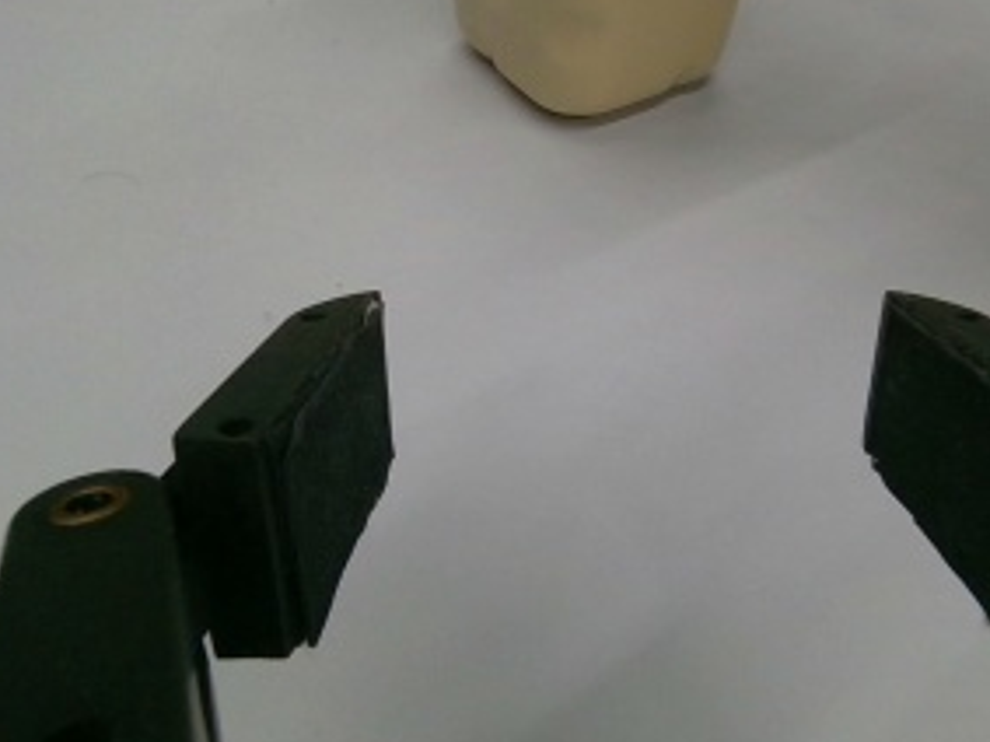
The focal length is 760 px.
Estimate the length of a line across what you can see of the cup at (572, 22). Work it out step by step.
Actual span ≈ 9.8 cm
Edge pixels: (460, 22), (732, 22)
Apparent span = 732 - 460 = 272 px
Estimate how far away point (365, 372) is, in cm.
9.6
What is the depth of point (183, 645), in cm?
5.5
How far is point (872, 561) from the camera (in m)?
0.17
